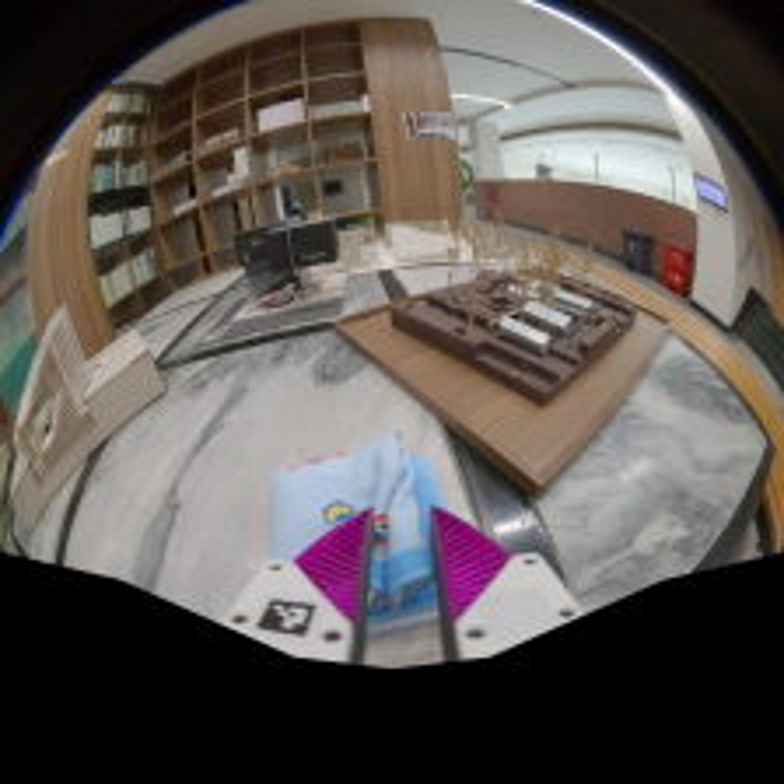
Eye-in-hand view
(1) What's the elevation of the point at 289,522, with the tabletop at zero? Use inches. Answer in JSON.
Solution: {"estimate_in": 1.1}
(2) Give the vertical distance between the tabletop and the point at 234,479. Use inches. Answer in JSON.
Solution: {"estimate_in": 0.0}
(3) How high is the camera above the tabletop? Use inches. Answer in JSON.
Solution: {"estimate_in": 8.6}
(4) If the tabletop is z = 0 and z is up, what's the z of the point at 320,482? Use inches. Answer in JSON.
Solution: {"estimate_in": 1.2}
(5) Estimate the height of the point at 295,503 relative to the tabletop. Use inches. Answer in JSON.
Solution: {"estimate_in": 1.1}
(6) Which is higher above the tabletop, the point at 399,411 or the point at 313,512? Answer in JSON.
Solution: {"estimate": "point at 313,512"}
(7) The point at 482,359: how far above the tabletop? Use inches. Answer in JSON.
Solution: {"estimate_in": 0.8}
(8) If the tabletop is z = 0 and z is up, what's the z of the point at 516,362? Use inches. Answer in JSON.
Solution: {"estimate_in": 0.9}
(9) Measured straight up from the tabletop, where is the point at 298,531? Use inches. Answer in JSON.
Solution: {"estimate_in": 1.1}
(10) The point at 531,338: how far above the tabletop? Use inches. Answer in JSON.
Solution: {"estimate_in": 1.6}
